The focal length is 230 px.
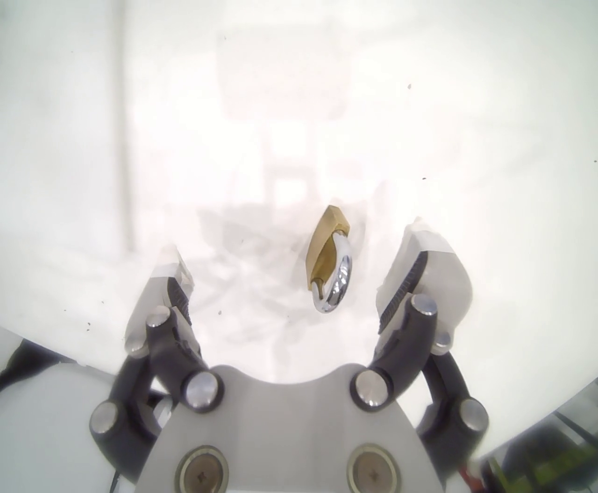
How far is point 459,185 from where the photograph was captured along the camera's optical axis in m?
0.139

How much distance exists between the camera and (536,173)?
134 millimetres

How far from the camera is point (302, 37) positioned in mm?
108

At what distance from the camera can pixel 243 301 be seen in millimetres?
179

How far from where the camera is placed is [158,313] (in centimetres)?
8.1

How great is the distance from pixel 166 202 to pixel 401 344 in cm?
15.0

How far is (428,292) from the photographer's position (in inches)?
2.99

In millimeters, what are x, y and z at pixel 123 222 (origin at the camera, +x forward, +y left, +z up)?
(150, 117, 10)

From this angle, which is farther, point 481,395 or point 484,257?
point 481,395

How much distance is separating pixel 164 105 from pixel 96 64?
0.139 ft

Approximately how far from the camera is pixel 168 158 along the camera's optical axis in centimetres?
13.3

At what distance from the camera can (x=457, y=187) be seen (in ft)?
0.456

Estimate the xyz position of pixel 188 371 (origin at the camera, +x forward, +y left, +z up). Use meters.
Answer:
(0.064, 0.031, -0.039)

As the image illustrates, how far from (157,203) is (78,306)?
0.437 ft

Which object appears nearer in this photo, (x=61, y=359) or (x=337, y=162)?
(x=337, y=162)

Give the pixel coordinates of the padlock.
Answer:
(324, 248)

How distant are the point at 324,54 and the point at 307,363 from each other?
0.234 metres

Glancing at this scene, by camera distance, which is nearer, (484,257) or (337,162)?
(337,162)
